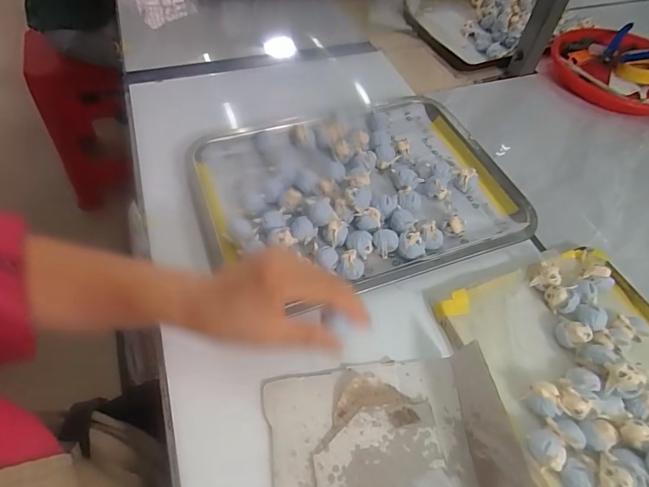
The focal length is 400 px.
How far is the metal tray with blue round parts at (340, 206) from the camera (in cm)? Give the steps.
Endpoints: (207, 258), (526, 197)
True span ~ 37.3 cm
Apparent span = sqrt((526 - 207)**2 + (258 - 197)**2) = 325 px
Depth = focal length * true span / apparent span = 400 * 37.3 / 325 = 45.9 cm
